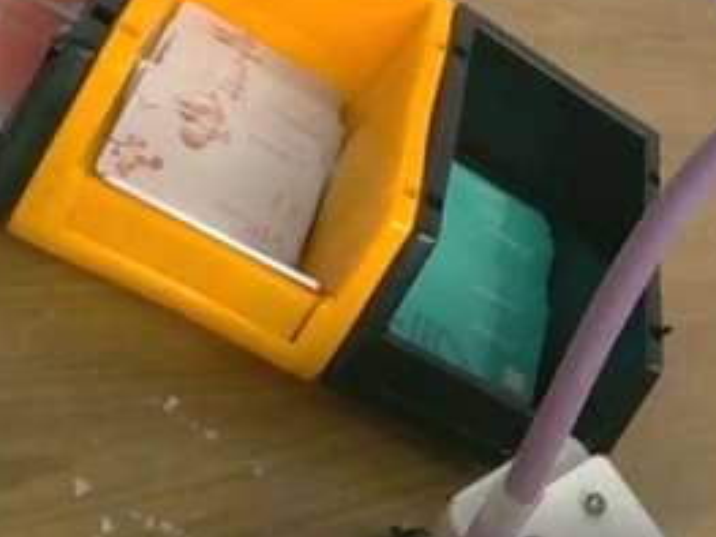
more distant of the spot at (502, 175) / the spot at (44, 353) = the spot at (502, 175)
farther item, the spot at (235, 513) vs the spot at (564, 14) = the spot at (564, 14)
direct distance the spot at (502, 175)–the spot at (118, 173) = 19.9 centimetres
depth to the spot at (515, 530) = 23.5 centimetres
